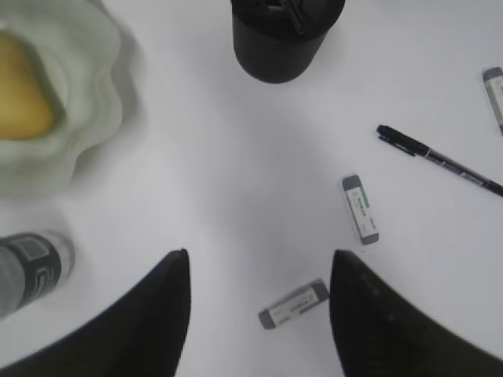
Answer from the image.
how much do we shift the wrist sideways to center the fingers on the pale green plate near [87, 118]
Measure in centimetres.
left 14.0 cm
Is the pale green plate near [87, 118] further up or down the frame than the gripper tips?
up
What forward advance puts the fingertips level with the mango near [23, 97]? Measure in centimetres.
about 21.2 cm
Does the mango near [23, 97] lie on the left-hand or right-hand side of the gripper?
left
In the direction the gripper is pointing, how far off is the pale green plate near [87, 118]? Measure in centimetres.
about 21.7 cm
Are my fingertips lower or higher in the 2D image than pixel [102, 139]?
lower
